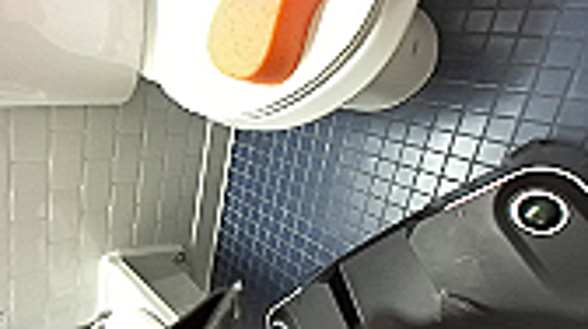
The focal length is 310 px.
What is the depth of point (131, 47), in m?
0.678
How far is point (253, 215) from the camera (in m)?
1.099
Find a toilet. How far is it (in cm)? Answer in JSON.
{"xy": [75, 61], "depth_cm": 61.6}
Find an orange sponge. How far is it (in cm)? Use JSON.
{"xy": [260, 26], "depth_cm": 34.5}
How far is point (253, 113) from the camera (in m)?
0.456
